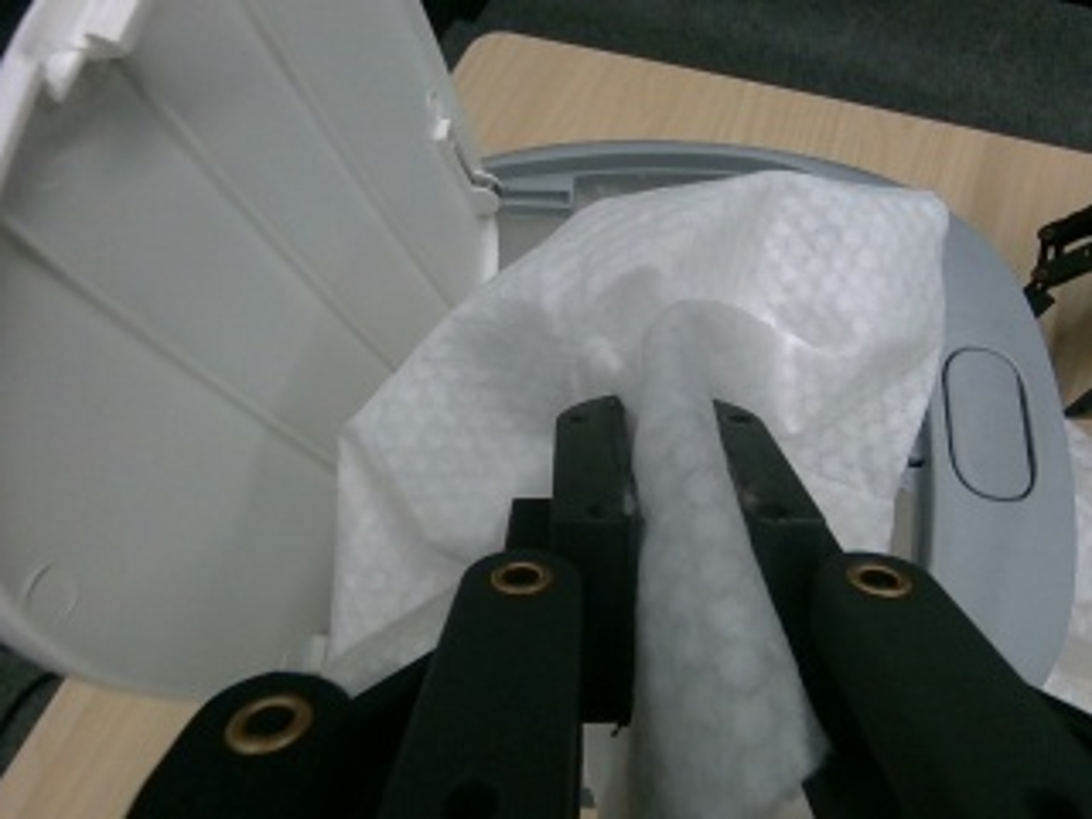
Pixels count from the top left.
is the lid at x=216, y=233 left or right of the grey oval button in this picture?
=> Left
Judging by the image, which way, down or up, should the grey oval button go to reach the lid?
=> Up
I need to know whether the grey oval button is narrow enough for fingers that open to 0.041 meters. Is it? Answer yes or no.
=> Yes
